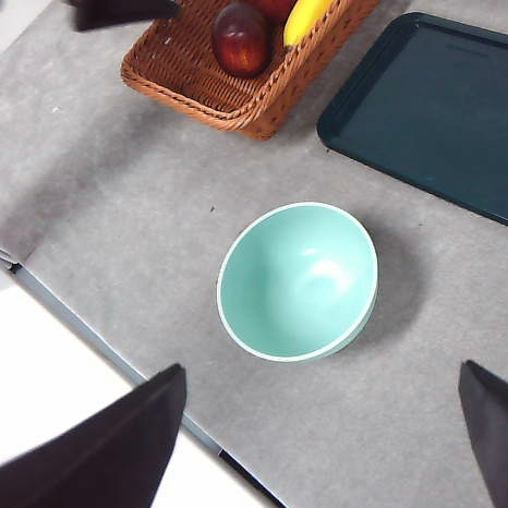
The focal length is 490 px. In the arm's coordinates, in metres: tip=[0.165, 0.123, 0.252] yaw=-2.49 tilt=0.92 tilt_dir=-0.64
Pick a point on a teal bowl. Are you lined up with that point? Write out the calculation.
Teal bowl: pixel (298, 275)
Where the gripper would land, going straight down: (444, 472)
Error right in the picture ≈ -0.100 m
Error up in the picture ≈ 0.151 m
Picture right, in the arm's axes = (cos(yaw), sin(yaw)) = (cos(-2.49), sin(-2.49)) = (-0.795, -0.606)
Picture up, in the arm's axes = (-sin(yaw), cos(yaw)) = (0.606, -0.795)
Move = error right × picture right + error up × picture up = -0.100 × (-0.795, -0.606) + 0.151 × (0.606, -0.795) = (0.171, -0.059) m
Target = tip + move = (0.165, 0.123) + (0.171, -0.059) = (0.336, 0.064) m
Distance to move = √(0.171² + (-0.059)²) = 0.181 m
Lined up (within 0.02 m)? 0.181 ≥ 0.02, so no
